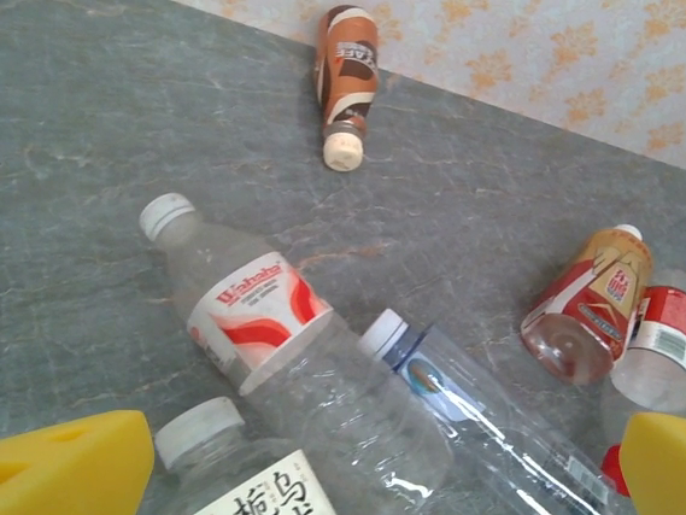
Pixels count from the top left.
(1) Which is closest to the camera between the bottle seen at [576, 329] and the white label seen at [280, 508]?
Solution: white label
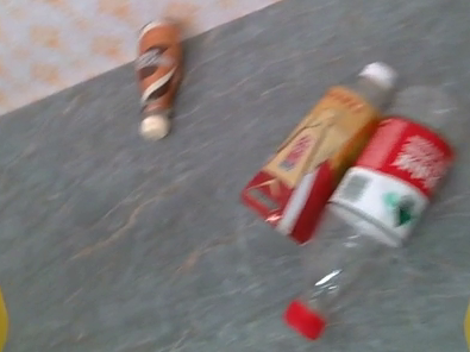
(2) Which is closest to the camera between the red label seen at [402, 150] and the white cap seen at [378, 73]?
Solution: red label
